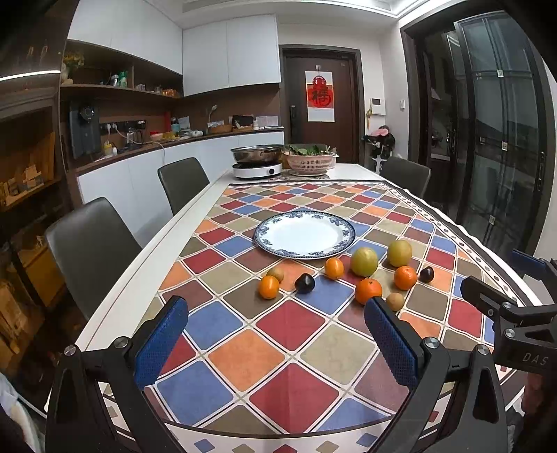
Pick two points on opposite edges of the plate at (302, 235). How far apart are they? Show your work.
Actual span ≈ 21.9 cm
Edge pixels: (253, 234), (355, 234)
Span in the image = 355 − 253 = 102 px
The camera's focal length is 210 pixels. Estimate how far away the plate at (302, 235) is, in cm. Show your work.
Distance from the camera = focal length × actual span / span in the image = 210 × 21.9 / 102 = 45.1 cm
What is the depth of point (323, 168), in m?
0.955
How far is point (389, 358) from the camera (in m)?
0.074
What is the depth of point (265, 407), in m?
0.163
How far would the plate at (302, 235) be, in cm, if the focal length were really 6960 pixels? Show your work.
Distance from the camera = focal length × actual span / span in the image = 6960 × 21.9 / 102 = 1494.4 cm
